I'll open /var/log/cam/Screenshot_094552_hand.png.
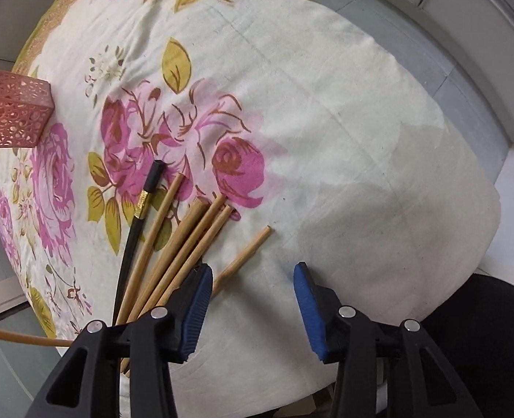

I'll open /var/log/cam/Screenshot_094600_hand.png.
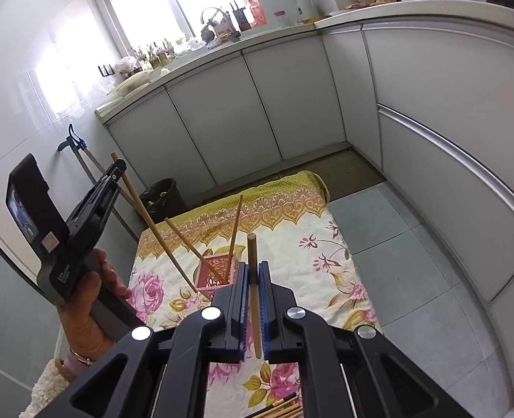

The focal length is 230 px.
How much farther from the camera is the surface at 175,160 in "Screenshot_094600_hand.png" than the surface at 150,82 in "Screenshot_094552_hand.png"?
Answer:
40.4 in
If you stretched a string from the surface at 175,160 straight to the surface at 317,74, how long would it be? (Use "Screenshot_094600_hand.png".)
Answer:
34.6 in
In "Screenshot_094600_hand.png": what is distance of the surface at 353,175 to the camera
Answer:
43.0 in
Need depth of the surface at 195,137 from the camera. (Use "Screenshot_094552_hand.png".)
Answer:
5.0 in
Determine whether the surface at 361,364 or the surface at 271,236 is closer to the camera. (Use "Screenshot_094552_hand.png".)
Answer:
the surface at 361,364
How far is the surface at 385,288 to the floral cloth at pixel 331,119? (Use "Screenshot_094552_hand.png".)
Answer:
3.9 in
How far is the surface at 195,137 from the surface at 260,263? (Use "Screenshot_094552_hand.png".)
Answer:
3.3 in
